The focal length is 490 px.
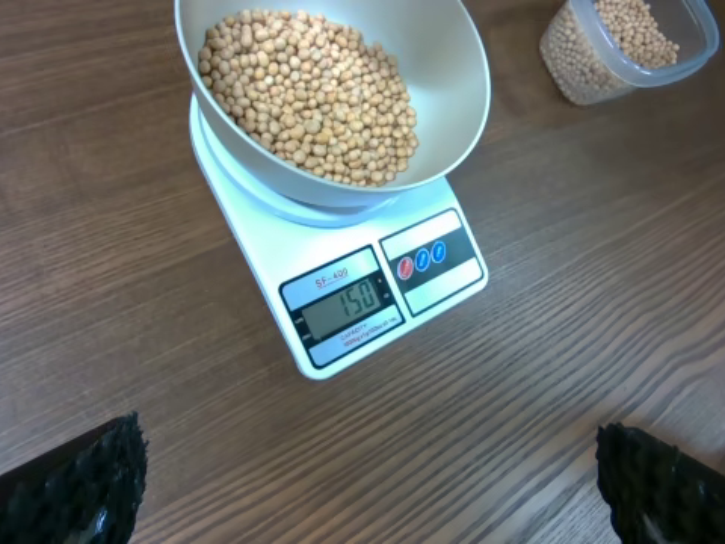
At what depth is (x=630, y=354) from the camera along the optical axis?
15.52 inches

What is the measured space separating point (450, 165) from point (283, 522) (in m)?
0.215

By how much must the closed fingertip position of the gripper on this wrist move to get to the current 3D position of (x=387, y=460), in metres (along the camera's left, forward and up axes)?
(-0.013, 0.208, -0.083)

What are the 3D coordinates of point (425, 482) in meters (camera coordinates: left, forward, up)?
(-0.040, 0.308, -0.134)

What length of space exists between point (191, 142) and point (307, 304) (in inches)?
5.04

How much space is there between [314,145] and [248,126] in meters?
0.036

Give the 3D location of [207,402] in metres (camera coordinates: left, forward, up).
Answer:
(0.086, 0.277, -0.073)

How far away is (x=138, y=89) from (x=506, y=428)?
32.9 cm

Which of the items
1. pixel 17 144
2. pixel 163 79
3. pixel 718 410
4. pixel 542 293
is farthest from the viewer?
pixel 718 410

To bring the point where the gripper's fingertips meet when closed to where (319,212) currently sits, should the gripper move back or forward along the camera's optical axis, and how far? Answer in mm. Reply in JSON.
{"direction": "forward", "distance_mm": 194}

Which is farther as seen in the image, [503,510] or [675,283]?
[675,283]

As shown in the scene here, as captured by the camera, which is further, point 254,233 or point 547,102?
point 547,102

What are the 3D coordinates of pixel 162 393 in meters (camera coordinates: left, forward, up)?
(0.109, 0.271, -0.066)

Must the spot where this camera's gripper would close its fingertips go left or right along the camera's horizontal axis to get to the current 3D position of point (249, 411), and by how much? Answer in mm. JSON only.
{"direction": "left", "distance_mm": 67}

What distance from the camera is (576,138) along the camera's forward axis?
0.437m

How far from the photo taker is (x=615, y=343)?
0.391m

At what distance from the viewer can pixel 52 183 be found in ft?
0.916

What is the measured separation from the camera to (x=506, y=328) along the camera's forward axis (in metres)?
0.358

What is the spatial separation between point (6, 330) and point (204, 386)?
0.332ft

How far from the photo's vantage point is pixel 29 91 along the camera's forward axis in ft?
0.947

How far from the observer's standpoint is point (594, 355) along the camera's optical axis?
380 mm

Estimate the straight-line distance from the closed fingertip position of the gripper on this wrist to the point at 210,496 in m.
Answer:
0.209

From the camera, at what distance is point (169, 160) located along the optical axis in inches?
12.02

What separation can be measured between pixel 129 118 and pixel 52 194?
0.211 feet

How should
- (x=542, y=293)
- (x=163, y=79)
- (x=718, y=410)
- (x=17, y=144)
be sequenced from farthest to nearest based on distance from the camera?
(x=718, y=410) > (x=542, y=293) > (x=163, y=79) > (x=17, y=144)

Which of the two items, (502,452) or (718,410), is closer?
(502,452)

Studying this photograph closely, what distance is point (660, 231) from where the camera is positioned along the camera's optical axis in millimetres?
445
